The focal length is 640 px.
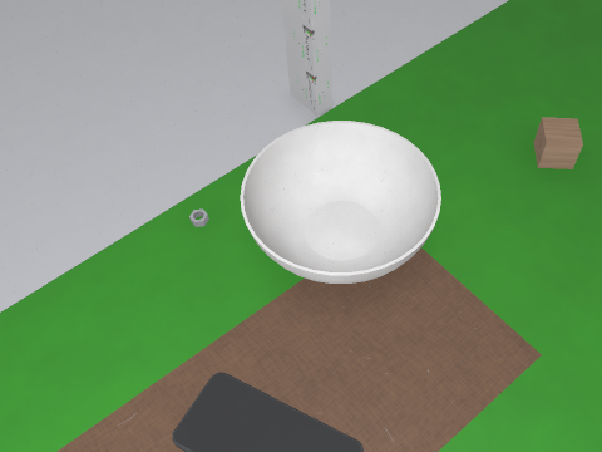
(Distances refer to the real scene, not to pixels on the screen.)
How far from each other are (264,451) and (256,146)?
4.774 ft

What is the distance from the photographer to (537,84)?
77.2 centimetres

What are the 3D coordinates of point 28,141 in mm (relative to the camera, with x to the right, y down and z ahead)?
(-786, -244, 1969)

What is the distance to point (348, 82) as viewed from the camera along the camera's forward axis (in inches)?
81.01

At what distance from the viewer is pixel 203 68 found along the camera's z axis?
2.129 m

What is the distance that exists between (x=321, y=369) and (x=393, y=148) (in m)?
0.237

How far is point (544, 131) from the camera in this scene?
67.1cm

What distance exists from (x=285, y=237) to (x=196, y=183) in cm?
123.1

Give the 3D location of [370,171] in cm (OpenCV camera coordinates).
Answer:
(7.4, -5.7, 67.4)

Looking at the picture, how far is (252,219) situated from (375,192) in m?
0.138

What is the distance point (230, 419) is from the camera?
1.756 ft

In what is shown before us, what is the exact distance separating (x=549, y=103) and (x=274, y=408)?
19.23 inches

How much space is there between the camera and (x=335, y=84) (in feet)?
6.736

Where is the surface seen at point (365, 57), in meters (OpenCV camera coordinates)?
(0.215, -0.555, 2.127)

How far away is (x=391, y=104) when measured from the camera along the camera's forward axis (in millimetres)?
763

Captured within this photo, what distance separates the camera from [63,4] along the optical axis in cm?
236.8

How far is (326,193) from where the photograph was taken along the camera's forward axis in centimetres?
67.8
